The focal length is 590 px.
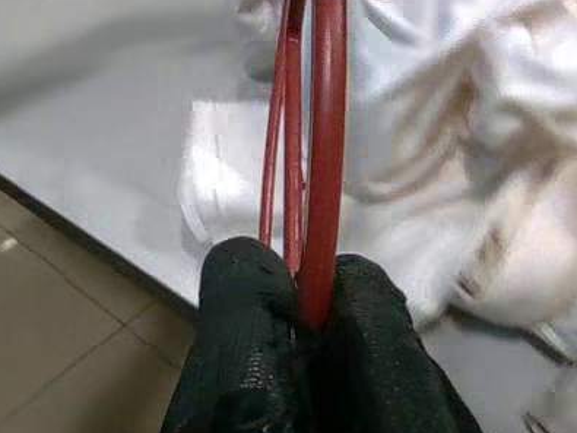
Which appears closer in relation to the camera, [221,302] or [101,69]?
[221,302]

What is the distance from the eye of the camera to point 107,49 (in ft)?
1.492

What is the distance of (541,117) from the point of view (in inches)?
8.06

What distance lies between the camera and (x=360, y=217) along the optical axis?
24.3cm

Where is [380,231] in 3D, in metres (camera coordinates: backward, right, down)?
(-0.235, 0.037, 0.006)

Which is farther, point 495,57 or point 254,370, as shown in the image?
point 495,57

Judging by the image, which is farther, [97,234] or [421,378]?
[97,234]

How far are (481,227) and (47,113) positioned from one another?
0.297m

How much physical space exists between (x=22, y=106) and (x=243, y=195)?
0.219 metres

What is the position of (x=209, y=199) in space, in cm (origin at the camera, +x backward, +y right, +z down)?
(-26.7, -3.5, -0.7)

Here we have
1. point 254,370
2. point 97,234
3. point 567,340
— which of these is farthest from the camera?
point 97,234

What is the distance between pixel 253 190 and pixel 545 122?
12.1 centimetres

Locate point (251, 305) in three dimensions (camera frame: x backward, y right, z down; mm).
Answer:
(-72, -4, 11)

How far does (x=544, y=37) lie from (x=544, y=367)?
11.9 cm

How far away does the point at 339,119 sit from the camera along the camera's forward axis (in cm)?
7.2

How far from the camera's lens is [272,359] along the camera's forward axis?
0.064 meters

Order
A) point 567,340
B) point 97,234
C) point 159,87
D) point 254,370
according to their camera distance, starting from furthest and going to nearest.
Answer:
point 159,87 → point 97,234 → point 567,340 → point 254,370

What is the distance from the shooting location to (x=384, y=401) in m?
0.060

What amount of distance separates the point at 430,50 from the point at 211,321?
0.176 metres

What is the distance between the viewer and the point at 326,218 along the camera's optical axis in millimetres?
73

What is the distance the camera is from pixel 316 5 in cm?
7.6

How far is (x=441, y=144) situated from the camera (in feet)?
0.751

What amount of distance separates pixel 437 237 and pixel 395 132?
0.138 feet
